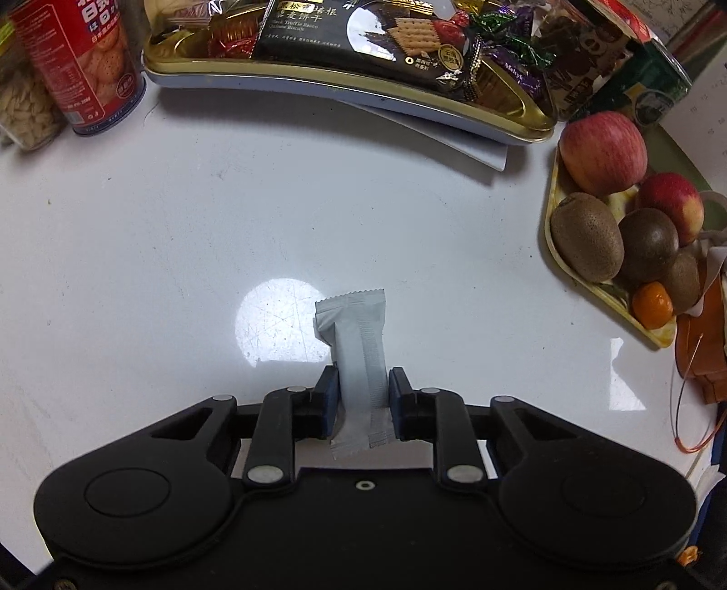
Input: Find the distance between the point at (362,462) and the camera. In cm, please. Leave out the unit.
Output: 16.3
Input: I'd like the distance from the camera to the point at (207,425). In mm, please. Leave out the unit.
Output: 78
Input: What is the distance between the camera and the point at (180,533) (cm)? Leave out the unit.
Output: 3.9
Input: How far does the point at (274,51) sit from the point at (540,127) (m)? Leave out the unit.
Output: 0.173
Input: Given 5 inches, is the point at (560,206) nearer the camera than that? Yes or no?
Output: No.
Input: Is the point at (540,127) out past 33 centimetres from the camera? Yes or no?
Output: No.
